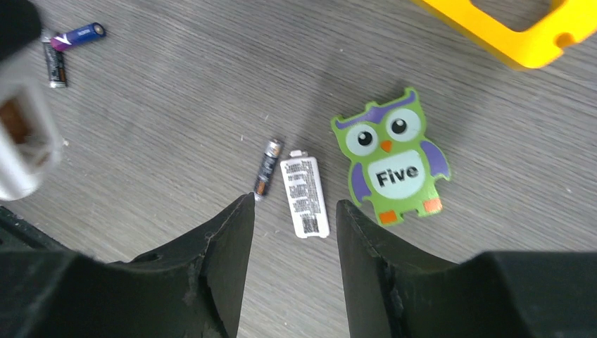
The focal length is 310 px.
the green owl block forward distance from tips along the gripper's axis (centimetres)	2.6
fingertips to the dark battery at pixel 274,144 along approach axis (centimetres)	5.9
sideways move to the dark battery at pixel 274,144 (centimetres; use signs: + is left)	+1.4
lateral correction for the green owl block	right
